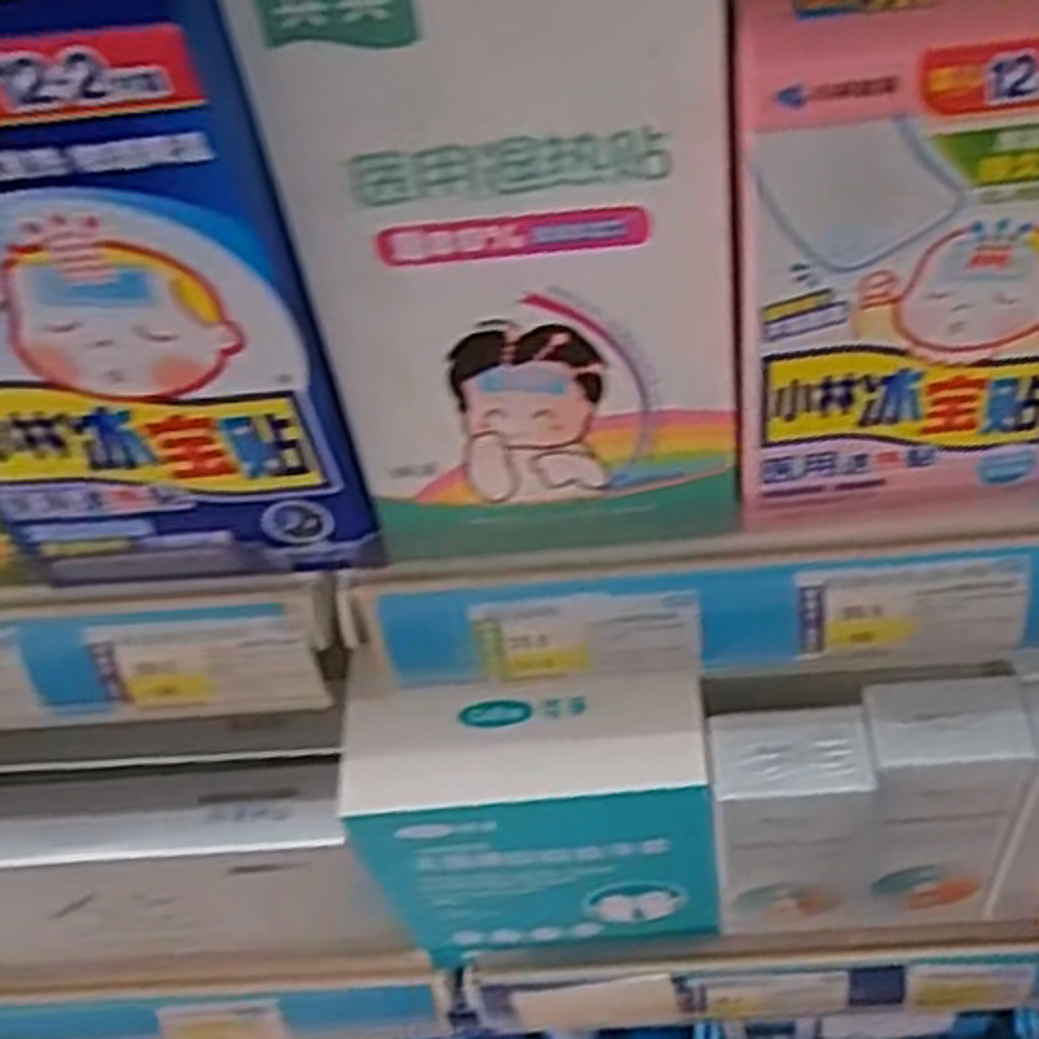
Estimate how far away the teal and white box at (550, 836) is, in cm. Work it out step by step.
Opposite edges: (339, 817), (713, 817)
Actual size ≈ 13.7 cm
Apparent size = 713 − 339 = 374 px
Focal length ≈ 1220 px
Depth = focal length × actual size / apparent size = 1220 × 13.7 / 374 = 44.7 cm
